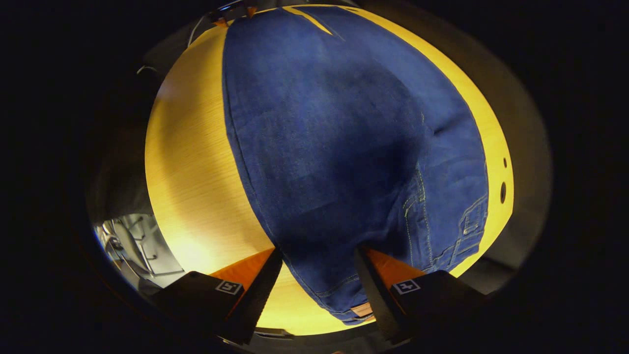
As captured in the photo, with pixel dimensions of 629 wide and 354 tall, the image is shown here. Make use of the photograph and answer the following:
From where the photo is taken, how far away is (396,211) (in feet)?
0.452

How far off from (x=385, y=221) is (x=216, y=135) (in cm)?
18.7

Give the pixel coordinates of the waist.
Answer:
[354, 308]

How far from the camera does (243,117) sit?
125 millimetres

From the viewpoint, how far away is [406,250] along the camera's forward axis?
5.34 inches

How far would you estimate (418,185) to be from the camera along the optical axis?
137 mm

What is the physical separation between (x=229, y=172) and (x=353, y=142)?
11.5 centimetres

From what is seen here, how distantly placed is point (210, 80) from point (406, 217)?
28.6 centimetres

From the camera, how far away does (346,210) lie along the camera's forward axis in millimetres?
134

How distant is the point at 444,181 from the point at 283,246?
0.189 meters

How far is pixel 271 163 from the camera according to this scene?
0.129m

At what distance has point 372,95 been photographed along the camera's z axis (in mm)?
131

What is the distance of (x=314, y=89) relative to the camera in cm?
12.8

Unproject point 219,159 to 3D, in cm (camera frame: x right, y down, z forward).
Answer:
(-8.8, -2.3, 12.5)

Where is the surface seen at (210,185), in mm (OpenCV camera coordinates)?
(-98, 5, 124)
